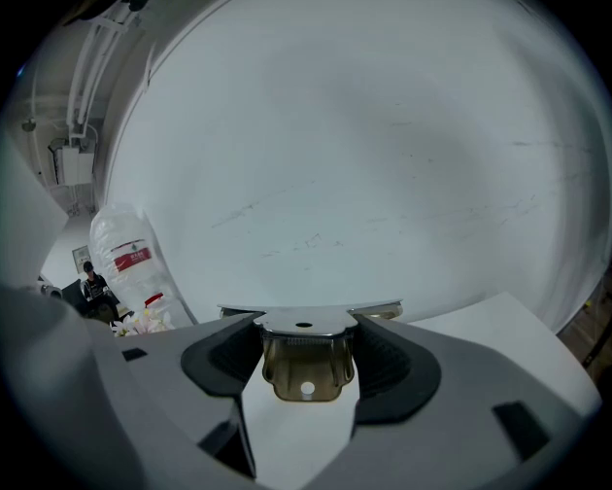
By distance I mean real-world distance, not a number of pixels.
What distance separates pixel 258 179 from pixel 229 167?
94 mm

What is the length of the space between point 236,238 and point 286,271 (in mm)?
154

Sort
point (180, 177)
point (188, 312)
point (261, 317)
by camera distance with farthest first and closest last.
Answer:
1. point (188, 312)
2. point (180, 177)
3. point (261, 317)

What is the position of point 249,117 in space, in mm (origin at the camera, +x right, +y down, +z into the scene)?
(-130, -290, 258)

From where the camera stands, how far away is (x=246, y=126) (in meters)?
0.27

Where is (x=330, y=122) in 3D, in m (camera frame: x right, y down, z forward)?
(0.045, -0.226, 0.222)

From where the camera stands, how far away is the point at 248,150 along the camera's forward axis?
0.28 meters

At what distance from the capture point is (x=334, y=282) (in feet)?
1.01

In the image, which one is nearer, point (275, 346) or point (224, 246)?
point (275, 346)

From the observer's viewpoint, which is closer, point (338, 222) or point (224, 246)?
point (338, 222)

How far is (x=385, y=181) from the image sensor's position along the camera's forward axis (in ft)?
0.75

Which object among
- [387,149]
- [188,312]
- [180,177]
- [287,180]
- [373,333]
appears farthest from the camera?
[188,312]

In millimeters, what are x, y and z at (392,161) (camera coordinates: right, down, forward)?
(152, -145, 213)

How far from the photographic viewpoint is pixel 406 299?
0.884ft

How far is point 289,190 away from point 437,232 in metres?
0.30

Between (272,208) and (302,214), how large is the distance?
2.71 inches

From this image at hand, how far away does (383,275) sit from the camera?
273 millimetres

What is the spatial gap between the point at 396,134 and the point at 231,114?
1.223 feet

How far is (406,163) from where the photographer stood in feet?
0.68

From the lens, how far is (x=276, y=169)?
0.28m

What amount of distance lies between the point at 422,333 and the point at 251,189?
0.35 m

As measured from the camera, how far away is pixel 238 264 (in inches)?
14.85
